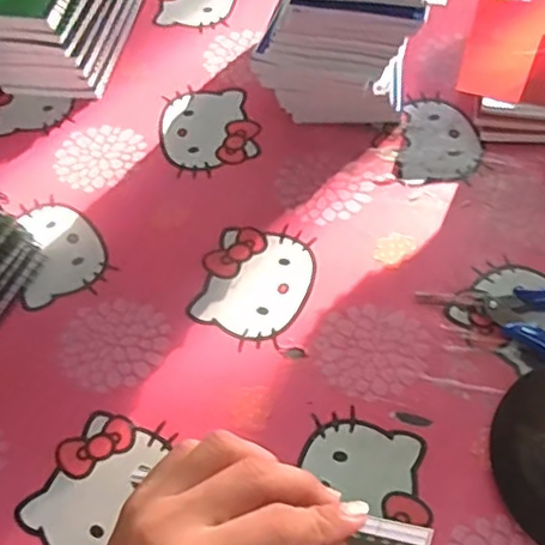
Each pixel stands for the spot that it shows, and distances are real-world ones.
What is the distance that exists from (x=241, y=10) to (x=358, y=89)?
0.605 ft

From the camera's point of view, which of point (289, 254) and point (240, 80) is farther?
point (240, 80)

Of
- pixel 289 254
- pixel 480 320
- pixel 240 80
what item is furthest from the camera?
pixel 240 80

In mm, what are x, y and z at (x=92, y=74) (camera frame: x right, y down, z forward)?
(-137, -152, 544)

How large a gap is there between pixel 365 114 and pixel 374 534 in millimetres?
303

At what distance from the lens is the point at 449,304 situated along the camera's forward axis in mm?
414

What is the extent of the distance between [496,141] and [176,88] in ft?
0.82

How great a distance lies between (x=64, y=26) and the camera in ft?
1.66

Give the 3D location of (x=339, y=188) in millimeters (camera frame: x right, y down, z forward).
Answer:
(48, -58, 473)

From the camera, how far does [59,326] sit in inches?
17.55

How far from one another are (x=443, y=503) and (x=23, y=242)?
304 mm

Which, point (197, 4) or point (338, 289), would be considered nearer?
point (338, 289)

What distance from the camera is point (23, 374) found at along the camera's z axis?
1.421 feet

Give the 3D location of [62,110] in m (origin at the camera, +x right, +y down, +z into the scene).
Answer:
(-0.162, -0.126, 0.552)

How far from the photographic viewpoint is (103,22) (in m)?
0.55

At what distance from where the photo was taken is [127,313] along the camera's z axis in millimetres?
444

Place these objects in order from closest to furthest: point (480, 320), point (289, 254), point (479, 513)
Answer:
point (479, 513) → point (480, 320) → point (289, 254)

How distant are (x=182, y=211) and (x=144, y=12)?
224mm

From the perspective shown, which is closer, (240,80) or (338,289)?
(338,289)

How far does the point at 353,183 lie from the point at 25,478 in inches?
10.93

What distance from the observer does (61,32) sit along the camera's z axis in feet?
1.65

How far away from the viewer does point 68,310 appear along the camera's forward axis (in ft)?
1.48

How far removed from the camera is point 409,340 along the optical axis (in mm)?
405
